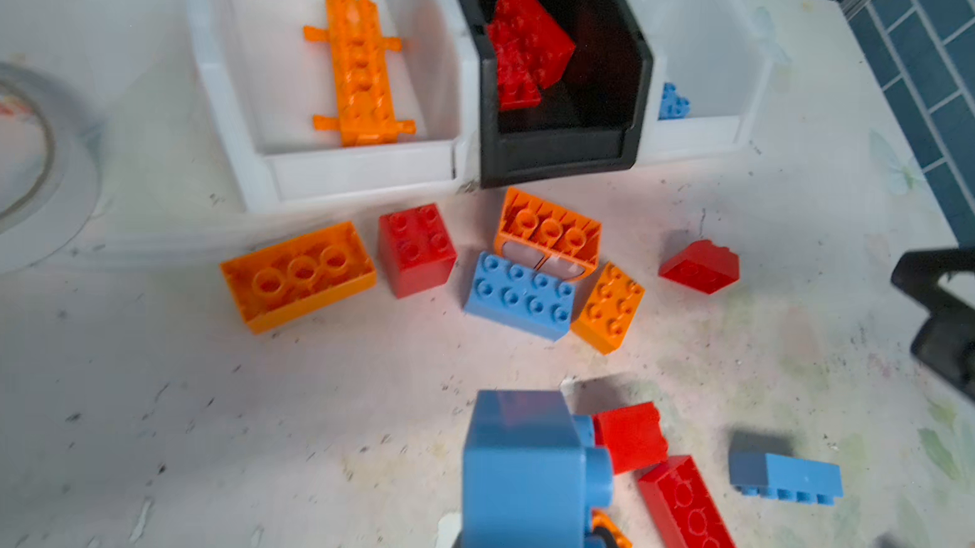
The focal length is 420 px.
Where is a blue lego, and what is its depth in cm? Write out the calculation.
Pixel: (516, 295)
Edge pixels: (472, 281), (572, 313)
Size in pixels = √((572 - 472)² + (313 - 281)²) = 105 px
Actual size ≈ 6.3 cm
Distance = focal length × actual size / size in pixels = 420 × 6.3 / 105 = 25.2 cm
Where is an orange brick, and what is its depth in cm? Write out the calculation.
Pixel: (315, 269)
Edge pixels: (287, 241), (314, 310)
Size in pixels = √((314 - 287)² + (310 - 241)²) = 74 px
Actual size ≈ 3.6 cm
Distance = focal length × actual size / size in pixels = 420 × 3.6 / 74 = 20.4 cm
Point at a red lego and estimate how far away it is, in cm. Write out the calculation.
Pixel: (682, 510)
Edge pixels: (664, 539), (718, 513)
Size in pixels = √((718 - 664)² + (539 - 513)²) = 60 px
Actual size ≈ 3.6 cm
Distance = focal length × actual size / size in pixels = 420 × 3.6 / 60 = 25.2 cm
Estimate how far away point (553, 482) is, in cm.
7.0
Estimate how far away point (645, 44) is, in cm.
27.2
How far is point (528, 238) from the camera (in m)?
0.26
